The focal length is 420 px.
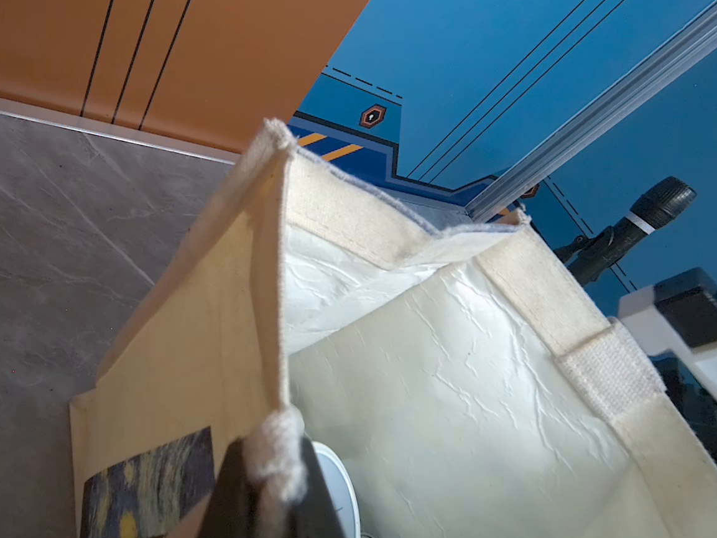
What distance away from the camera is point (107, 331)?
1.093 feet

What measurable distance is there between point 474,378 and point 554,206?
0.904 meters

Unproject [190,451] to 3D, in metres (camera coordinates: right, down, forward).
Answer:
(-0.057, 0.057, 0.138)

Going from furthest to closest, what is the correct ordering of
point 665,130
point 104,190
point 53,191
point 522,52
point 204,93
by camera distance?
point 665,130 > point 522,52 > point 204,93 > point 104,190 > point 53,191

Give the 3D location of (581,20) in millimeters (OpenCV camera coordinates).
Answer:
(346, -374, 714)

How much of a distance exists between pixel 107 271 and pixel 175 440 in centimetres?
27.3

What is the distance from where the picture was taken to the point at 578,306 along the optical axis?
0.803 feet

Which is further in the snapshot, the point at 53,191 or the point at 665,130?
the point at 665,130

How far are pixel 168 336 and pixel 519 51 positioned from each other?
0.736 metres

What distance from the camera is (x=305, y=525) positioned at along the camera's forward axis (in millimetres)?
73

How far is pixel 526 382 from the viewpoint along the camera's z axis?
0.265 m

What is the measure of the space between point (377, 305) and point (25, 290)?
0.934ft

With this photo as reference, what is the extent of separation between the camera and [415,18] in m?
0.576

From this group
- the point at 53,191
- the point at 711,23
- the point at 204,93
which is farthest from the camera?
the point at 711,23

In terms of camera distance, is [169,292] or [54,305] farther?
[54,305]

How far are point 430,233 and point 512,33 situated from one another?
62.4 cm

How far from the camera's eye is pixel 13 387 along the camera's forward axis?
0.270 metres

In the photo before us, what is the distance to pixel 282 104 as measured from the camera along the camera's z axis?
0.553 m

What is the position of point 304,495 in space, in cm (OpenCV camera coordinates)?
(-1.1, 3.8, 7.9)

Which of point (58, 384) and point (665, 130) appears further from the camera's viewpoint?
point (665, 130)

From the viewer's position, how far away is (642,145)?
0.956 metres

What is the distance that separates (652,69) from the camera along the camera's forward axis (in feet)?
2.892
